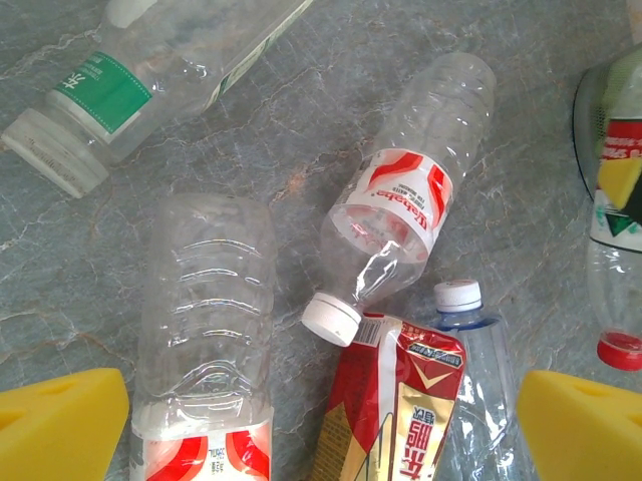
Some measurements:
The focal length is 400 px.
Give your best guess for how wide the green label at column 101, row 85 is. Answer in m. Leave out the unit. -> 0.030
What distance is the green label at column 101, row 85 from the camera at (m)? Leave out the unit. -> 0.171
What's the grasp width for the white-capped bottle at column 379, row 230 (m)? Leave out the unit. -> 0.061
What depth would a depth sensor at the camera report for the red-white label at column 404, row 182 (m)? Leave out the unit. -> 0.229
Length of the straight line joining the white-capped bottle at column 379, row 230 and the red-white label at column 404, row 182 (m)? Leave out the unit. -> 0.032
